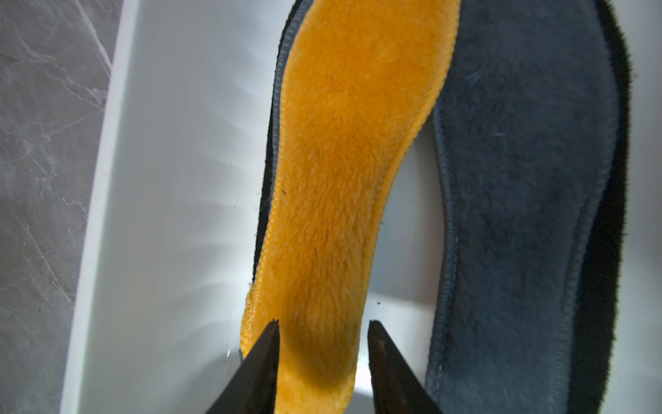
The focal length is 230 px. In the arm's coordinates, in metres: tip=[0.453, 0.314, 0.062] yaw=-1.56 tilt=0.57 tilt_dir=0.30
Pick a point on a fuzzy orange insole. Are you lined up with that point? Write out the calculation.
Fuzzy orange insole: at (371, 52)
Spot straight below the gripper: (325, 335)
Error right in the picture ≈ 0.019 m
Error up in the picture ≈ 0.114 m
Picture right, in the arm's axes = (cos(yaw), sin(yaw)) = (cos(-1.56), sin(-1.56)) = (0.011, -1.000)
Picture up, in the arm's axes = (-sin(yaw), cos(yaw)) = (1.000, 0.011)
Move = error right * picture right + error up * picture up = 0.019 * (0.011, -1.000) + 0.114 * (1.000, 0.011) = (0.114, -0.018) m
New position = tip + move = (0.453, 0.314) + (0.114, -0.018) = (0.567, 0.296) m
Length of the move = sqrt(0.114^2 + (-0.018)^2) = 0.115 m
Lined up (within 0.02 m)? 0.115 >= 0.02, so no
